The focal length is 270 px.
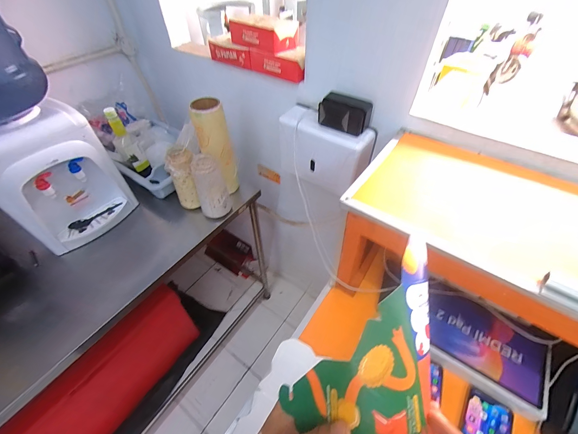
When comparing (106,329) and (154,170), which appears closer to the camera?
(106,329)

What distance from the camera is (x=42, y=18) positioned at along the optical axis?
782mm

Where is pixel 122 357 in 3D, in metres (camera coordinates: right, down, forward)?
(-0.672, 0.566, 1.078)

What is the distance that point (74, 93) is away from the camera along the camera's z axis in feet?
3.34

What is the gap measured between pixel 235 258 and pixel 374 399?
5.403 ft

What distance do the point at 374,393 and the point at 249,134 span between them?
3.325ft

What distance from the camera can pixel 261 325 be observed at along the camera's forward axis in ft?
5.10

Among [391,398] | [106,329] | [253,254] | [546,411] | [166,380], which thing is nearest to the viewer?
[391,398]

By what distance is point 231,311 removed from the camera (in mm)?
1621

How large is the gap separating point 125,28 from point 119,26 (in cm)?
3.3

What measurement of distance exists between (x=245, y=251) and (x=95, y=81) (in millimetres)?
1173

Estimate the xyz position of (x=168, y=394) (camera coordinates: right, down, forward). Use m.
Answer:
(-0.588, 0.862, 1.298)

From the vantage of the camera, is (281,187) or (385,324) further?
(281,187)

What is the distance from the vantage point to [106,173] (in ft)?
2.78

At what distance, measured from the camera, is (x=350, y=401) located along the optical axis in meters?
0.21

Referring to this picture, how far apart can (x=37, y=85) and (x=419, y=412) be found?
984 mm

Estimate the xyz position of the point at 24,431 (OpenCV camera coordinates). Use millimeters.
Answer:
(-839, 680, 847)

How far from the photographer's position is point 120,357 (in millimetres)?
1068

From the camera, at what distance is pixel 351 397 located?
21.1cm

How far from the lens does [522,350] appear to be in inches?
22.41

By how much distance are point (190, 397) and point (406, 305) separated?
1.48 m

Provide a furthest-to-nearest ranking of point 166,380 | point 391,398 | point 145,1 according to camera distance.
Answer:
point 166,380 > point 145,1 > point 391,398

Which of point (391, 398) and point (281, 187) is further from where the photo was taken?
point (281, 187)
